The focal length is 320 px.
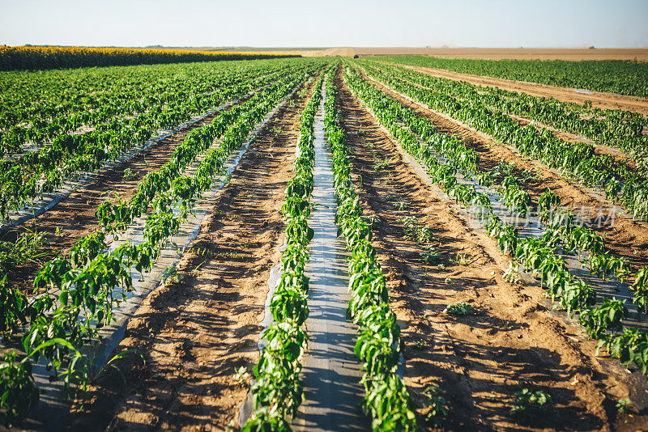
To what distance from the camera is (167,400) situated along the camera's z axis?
4.10m

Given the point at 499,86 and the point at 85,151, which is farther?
the point at 499,86

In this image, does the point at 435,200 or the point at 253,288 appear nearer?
the point at 253,288

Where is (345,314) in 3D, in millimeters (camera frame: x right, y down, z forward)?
(365, 1672, 5488)

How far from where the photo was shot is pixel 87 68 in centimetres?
4575

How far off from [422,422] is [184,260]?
538 centimetres

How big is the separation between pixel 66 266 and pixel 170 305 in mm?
1656

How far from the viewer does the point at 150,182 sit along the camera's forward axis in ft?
27.7

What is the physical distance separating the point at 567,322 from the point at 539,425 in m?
2.26

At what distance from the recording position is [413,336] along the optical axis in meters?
5.16

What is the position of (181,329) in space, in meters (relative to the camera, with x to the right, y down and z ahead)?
(-2.29, 1.84, 5.21)

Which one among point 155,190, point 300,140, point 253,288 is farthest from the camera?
point 300,140

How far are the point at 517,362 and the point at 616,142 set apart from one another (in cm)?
1598

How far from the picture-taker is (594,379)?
14.5 ft

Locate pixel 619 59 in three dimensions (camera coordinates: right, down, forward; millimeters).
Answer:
(68166, -36187, 74562)

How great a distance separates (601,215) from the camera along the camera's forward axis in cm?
906

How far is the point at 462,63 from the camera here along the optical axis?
69.8 metres

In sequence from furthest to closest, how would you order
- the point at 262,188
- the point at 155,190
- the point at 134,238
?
the point at 262,188 > the point at 155,190 > the point at 134,238

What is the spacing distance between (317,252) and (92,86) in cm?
3113

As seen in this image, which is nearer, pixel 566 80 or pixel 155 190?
pixel 155 190

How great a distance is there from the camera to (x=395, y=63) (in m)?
79.3

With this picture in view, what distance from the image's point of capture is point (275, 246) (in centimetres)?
755

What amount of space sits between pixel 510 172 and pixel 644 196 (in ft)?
14.4
